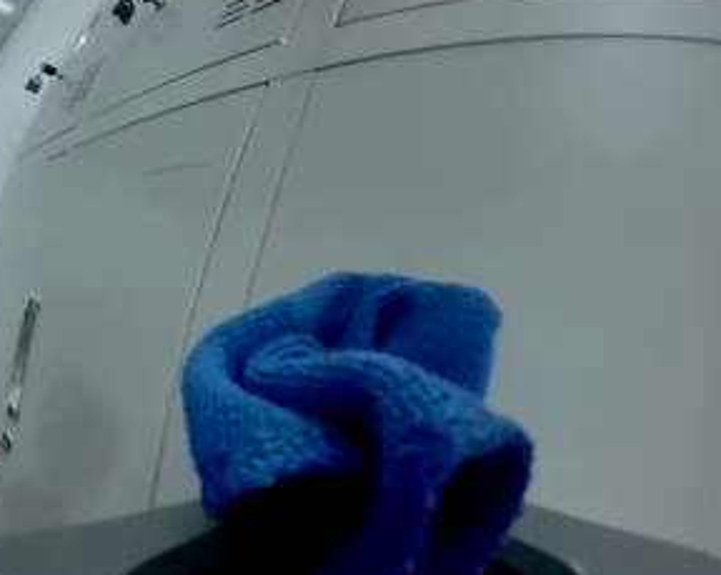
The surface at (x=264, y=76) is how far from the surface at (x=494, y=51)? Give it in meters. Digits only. 0.122
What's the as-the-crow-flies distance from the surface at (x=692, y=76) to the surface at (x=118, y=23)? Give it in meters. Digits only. 0.581
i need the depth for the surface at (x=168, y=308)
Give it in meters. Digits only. 0.172
